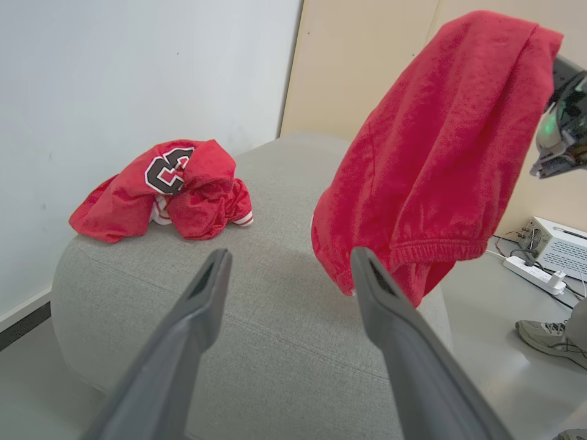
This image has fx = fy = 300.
the crumpled red jersey at (167, 189) range from camera: 36.3 cm
farther one between the grey seat at (271, 317) and the power strip at (534, 275): the power strip
the plain red garment at (442, 140) → the power strip at (534, 275) length: 133.5 cm
the plain red garment at (442, 140) depth (from camera): 20.2 cm
more distant: the white box at (570, 247) or the spot at pixel (504, 335): the white box at (570, 247)
the spot at pixel (548, 326) camera depth: 84.4 cm
the spot at pixel (505, 142) z distance from camera: 18.3 cm
the crumpled red jersey at (167, 189) distance from the grey seat at (271, 317): 20.0 cm
